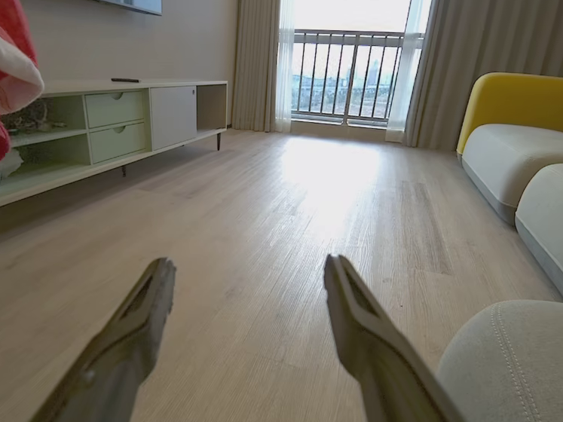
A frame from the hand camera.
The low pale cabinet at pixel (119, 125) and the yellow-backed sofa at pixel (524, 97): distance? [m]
2.35
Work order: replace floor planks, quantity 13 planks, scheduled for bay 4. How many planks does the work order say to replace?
13 planks
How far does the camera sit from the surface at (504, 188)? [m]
1.67
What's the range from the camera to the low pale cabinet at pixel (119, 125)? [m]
1.61
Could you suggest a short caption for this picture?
Gripper's view of a bright living room
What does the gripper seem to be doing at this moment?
The open, empty gripper seems to be moving through or facing a living room, with no object in its grasp.
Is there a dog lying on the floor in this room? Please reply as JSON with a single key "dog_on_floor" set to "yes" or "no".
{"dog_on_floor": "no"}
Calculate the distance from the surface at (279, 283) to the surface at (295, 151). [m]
1.89
